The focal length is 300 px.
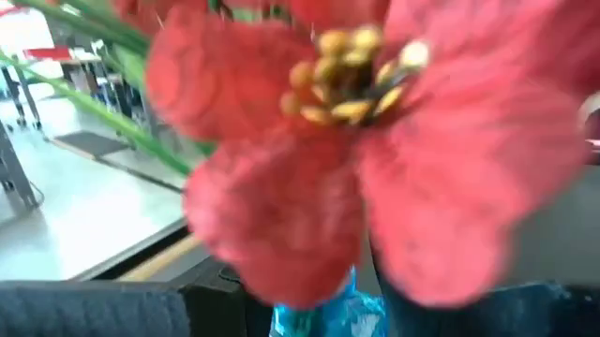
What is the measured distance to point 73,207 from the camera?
7.776ft

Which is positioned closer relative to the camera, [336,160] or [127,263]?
[336,160]

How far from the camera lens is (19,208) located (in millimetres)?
2385

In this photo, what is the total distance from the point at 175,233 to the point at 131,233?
1.880m

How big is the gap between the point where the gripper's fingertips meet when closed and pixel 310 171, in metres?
0.039

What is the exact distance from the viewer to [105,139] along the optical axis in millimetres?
3981

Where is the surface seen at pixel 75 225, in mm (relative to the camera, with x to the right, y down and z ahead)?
(-1605, 379, 2127)

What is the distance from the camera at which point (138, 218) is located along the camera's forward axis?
84.94 inches

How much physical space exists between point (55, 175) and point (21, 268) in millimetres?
1638

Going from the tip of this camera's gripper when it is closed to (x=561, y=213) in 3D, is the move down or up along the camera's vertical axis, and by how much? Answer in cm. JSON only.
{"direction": "down", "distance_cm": 3.7}

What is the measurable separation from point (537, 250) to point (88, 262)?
209.1cm

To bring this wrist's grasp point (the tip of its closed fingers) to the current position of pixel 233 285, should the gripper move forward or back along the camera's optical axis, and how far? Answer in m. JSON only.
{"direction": "back", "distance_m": 0.053}

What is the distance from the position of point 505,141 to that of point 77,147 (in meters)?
4.662

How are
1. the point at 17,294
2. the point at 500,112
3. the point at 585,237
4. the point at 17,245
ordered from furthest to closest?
the point at 17,245, the point at 585,237, the point at 500,112, the point at 17,294

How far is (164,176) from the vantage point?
2.875 m

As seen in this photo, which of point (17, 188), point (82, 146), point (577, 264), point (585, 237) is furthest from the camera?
point (82, 146)

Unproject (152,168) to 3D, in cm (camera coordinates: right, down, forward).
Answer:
(-152.3, -2.7, 307.4)

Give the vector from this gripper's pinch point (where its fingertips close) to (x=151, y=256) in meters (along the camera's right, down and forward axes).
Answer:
(-0.192, 0.083, 0.256)

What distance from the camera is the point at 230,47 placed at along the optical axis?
78mm

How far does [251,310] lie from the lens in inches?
2.35

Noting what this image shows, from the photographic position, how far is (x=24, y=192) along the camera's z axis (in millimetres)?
2416

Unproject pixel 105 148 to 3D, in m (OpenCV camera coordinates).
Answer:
(-2.367, -0.280, 3.624)

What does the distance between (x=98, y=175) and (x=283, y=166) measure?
352.6cm

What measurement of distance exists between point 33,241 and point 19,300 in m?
2.634

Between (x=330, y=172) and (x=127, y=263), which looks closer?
(x=330, y=172)

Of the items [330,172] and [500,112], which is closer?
[500,112]

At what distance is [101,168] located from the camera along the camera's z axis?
313.4 centimetres
